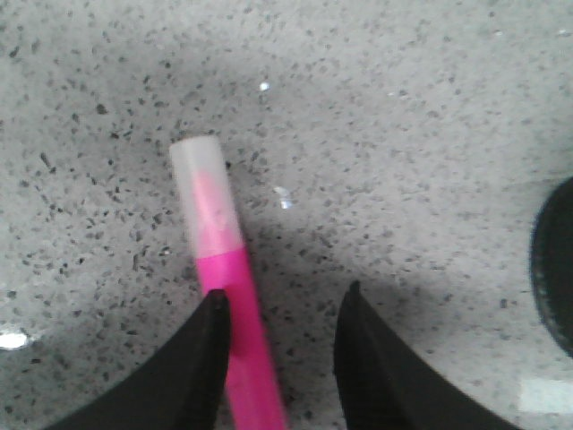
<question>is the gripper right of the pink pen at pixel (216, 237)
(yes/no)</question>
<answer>yes</answer>
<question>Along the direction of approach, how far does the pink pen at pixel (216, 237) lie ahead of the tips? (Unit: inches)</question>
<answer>The approach depth from the fingertips to the pink pen at pixel (216, 237) is about 0.8 inches.</answer>
